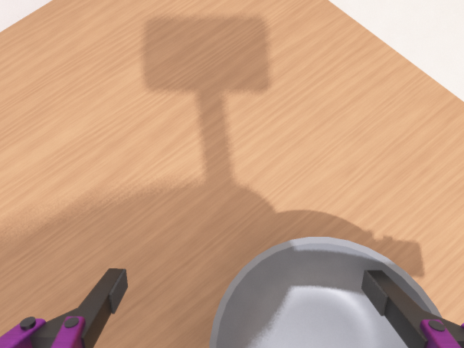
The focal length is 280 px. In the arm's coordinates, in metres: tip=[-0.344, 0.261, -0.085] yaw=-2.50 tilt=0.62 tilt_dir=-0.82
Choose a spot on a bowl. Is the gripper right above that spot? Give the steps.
Bowl: at (310, 310)
Where the gripper would land if lowered straight down: (244, 278)
Gap right in the image ≈ 0.032 m
Gap up in the image ≈ -0.015 m
Image right, in the arm's axes = (cos(yaw), sin(yaw)) = (cos(-2.50), sin(-2.50)) = (-0.801, -0.598)
Image up, in the arm's axes = (-sin(yaw), cos(yaw)) = (0.598, -0.801)
Move = gap right × image right + gap up × image up = 0.032 × (-0.801, -0.598) + (-0.015) × (0.598, -0.801) = (-0.035, -0.007) m
New position = tip + move = (-0.344, 0.261) + (-0.035, -0.007) = (-0.379, 0.254) m
Distance to move = √((-0.035)² + (-0.007)²) = 0.036 m
Lined up (within 0.02 m)? 0.036 ≥ 0.02, so no
